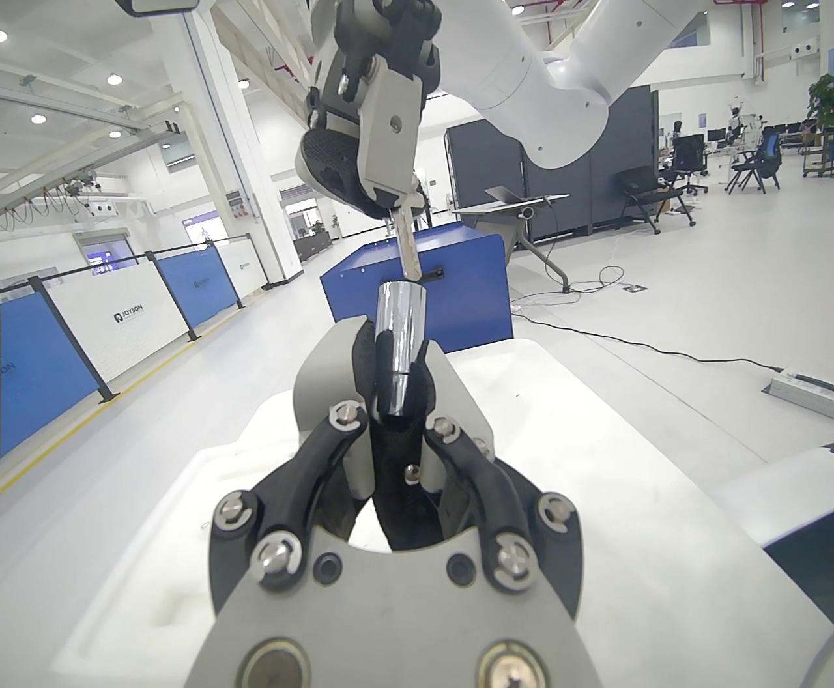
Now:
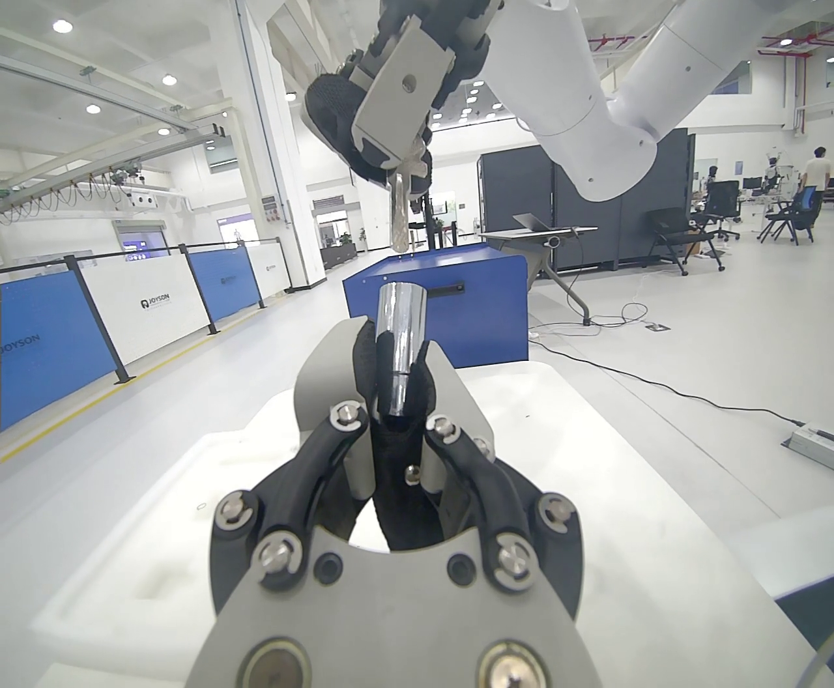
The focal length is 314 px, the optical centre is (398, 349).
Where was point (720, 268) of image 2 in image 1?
[691, 223]
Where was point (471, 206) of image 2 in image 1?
[442, 182]
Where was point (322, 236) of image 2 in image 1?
[293, 227]
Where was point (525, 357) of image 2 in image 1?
[510, 334]
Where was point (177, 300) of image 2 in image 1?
[151, 309]
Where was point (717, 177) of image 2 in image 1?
[682, 132]
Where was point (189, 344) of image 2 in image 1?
[171, 353]
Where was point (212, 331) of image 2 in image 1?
[192, 337]
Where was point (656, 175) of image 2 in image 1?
[621, 135]
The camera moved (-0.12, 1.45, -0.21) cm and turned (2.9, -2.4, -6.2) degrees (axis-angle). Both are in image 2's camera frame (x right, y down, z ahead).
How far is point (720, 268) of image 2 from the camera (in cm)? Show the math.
Match in image 1: (691, 223)
Lens distortion: too large to triangulate
Estimated depth ≈ 324.4 cm
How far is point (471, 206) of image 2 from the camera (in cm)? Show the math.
Match in image 1: (442, 182)
Lens distortion: small
Without the rotation = (442, 182) rotated by (-2.9, 2.4, 6.2) degrees = (471, 207)
Shift in y = 207 - 206 = 1 px, too small to triangulate
Estimated depth ≈ 649.1 cm
